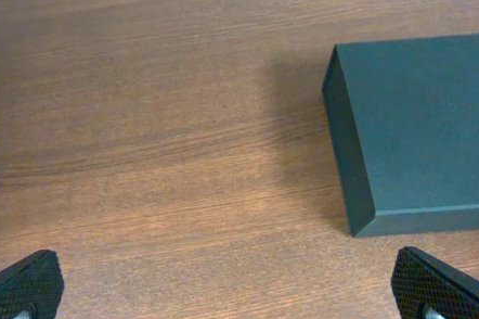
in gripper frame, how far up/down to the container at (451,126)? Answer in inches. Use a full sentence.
The up/down offset of the container at (451,126) from the tool axis, in gripper coordinates, is 2.1 inches down.

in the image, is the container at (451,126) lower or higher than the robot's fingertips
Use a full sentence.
The container at (451,126) is higher in the image.

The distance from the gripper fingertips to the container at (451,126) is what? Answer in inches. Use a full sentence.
The container at (451,126) lies roughly 11.9 inches from the fingertips.

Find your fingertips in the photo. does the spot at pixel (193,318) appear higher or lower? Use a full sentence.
In the photo, the spot at pixel (193,318) appears lower than the fingertips.

